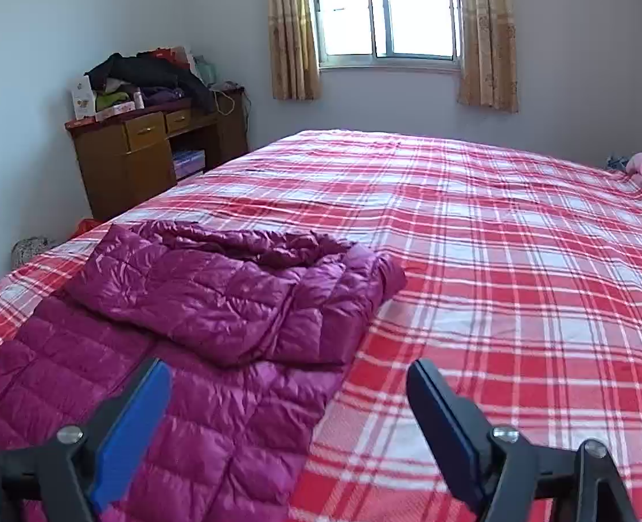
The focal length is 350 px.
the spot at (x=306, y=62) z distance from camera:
2.083 m.
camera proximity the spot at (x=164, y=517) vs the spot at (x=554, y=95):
The spot at (x=164, y=517).
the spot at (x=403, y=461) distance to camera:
0.239 m.
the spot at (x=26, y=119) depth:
1.387 m.
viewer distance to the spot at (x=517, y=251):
0.509 m.
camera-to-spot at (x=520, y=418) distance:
0.255 m.
